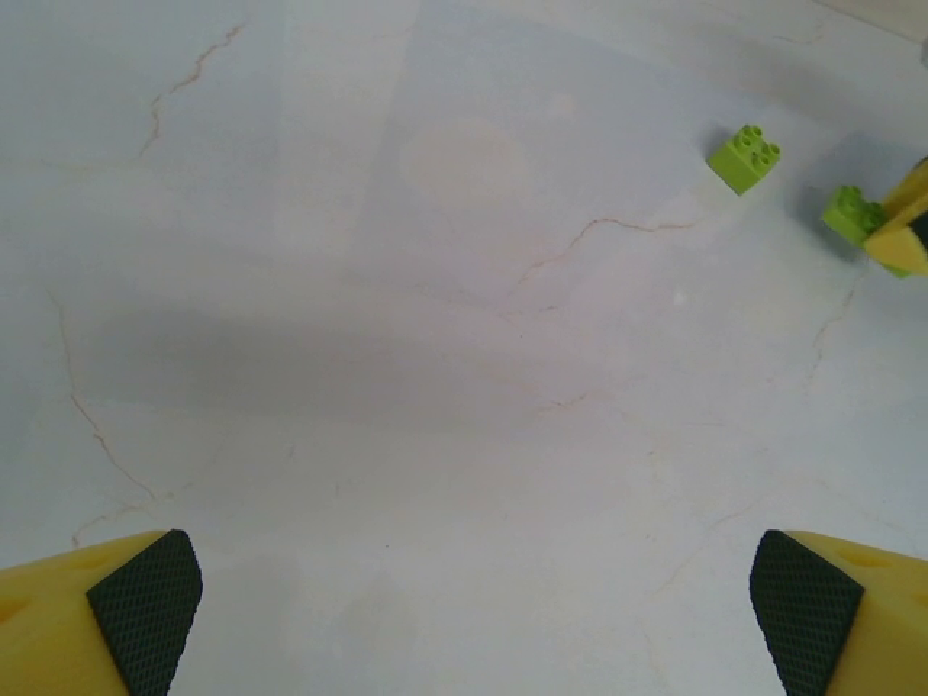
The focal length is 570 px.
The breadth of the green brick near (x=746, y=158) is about 3.4 centimetres.
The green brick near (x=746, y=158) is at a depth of 35.0 centimetres.
